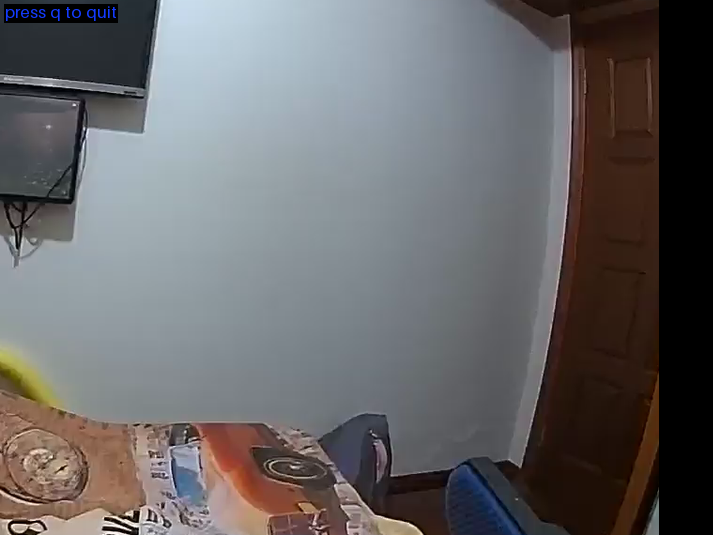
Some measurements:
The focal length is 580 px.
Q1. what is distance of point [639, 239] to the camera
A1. 1.95 m

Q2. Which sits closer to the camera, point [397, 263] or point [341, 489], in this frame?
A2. point [341, 489]

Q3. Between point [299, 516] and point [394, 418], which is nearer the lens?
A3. point [299, 516]

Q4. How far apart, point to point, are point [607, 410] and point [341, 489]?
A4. 1.54 m

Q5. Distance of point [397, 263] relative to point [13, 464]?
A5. 1.52 m

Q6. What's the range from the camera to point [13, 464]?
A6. 0.68 m

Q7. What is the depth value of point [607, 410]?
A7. 1.99 m

